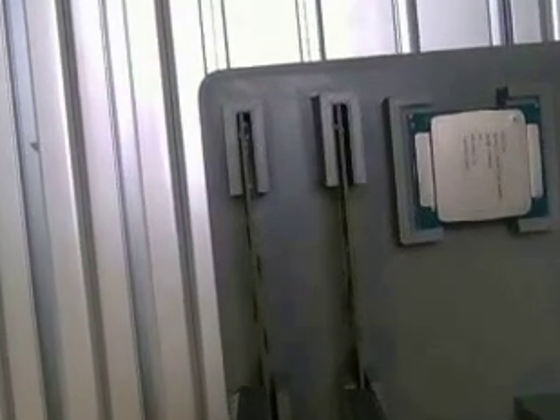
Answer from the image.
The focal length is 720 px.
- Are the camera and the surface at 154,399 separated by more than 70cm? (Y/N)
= N
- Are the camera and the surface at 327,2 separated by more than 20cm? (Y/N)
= Y
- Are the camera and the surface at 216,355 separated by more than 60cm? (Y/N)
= N
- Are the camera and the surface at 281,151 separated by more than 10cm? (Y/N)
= Y
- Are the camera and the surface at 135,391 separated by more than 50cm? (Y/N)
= N
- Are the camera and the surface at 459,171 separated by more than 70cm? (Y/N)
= N
